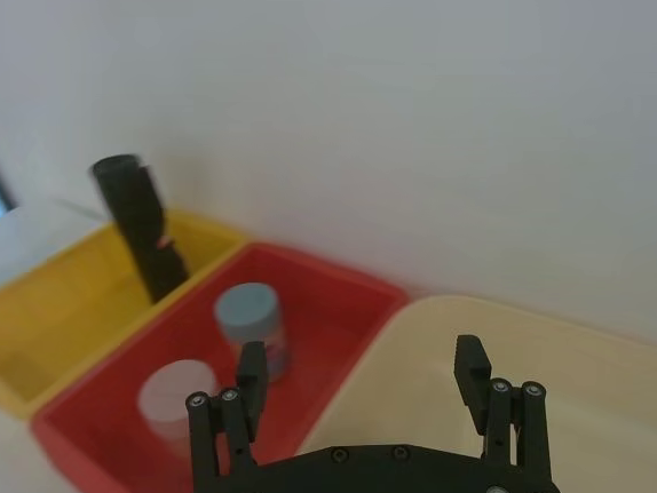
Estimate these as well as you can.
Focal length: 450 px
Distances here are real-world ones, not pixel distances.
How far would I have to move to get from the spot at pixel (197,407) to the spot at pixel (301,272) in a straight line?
approx 0.286 m

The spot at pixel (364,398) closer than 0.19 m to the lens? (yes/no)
No

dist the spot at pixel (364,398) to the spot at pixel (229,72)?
~0.288 m

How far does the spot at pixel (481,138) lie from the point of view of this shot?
Roughly 0.297 m from the viewpoint.

